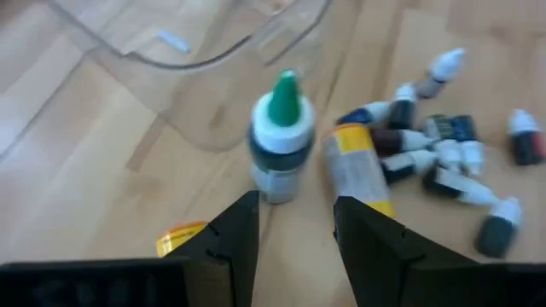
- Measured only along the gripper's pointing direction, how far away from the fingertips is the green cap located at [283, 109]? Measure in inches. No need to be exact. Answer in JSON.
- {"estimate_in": 1}
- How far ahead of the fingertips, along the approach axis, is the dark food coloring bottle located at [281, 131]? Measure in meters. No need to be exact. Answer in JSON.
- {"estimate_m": 0.03}
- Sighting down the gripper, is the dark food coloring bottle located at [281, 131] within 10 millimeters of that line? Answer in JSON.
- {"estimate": false}
